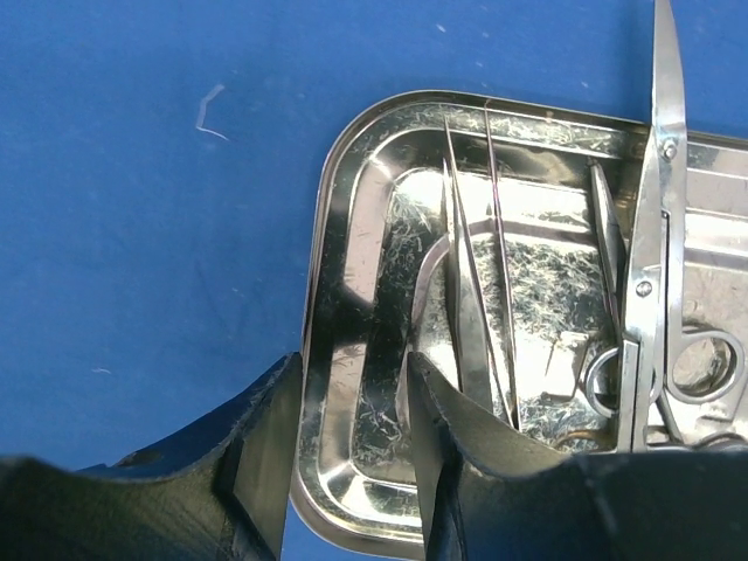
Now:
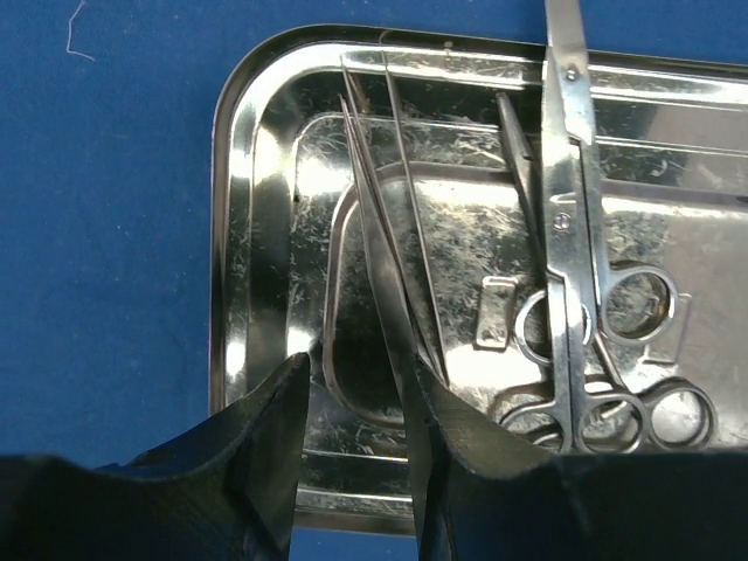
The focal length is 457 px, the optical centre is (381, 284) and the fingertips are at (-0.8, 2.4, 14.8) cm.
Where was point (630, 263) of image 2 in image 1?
[700, 327]
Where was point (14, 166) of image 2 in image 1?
[140, 233]
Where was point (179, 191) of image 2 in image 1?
[293, 257]
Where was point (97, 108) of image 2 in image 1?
[222, 179]
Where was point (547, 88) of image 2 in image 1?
[645, 163]
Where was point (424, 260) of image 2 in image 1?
[508, 312]
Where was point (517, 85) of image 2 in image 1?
[611, 155]
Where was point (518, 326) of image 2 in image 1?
[587, 378]
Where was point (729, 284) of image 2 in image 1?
out of view
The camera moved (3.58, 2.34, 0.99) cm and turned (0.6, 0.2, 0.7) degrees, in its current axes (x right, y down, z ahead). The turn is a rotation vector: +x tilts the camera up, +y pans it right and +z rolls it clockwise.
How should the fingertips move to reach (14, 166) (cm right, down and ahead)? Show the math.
Same point in image 1: (140, 233)
Lens distortion: small
With the camera's turn undone = (140, 233) rotated by (-0.6, -0.2, -0.7) degrees = (138, 241)
Disparity in x = 138 - 14 = 124 px
Pixels from centre = 138 - 381 = -243 px
Depth = (focal length · move right - pixels from centre · move ahead) / disparity = (457 · 3.58 - (-243) · 0.99) / 124 = (1636.06 - (-240.57)) / 124 = 1876.63 / 124 = 15.1 cm
Right of the camera ≈ -12.3 cm
Down from the camera ≈ -4.0 cm
Offset = (right, down, depth) - fingertips = (-12.3, -4.0, 15.1) - (-0.8, 2.4, 14.8) = (-11.5, -6.4, 0.3) cm
Between the fingers? no
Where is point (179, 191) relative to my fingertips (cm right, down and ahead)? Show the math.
Same point in image 1: (293, 257)
Lens distortion: small
With the camera's turn undone = (293, 257) rotated by (-0.6, -0.2, -0.7) degrees = (291, 263)
Disparity in x = 291 - 179 = 112 px
Pixels from centre = 291 - 381 = -90 px
Depth = (focal length · move right - pixels from centre · move ahead) / disparity = (457 · 3.58 - (-90) · 0.99) / 112 = (1636.06 - (-89.1)) / 112 = 1725.16 / 112 = 15.4 cm
Right of the camera = (x - centre x) · depth / focal length = (179 - 381) · 15.4 / 457 = -6.8 cm
Down from the camera = (y - centre y) · depth / focal length = (191 - 284) · 15.4 / 457 = -3.1 cm
Offset = (right, down, depth) - fingertips = (-6.8, -3.1, 15.4) - (-0.8, 2.4, 14.8) = (-6.0, -5.5, 0.6) cm
Between the fingers? no
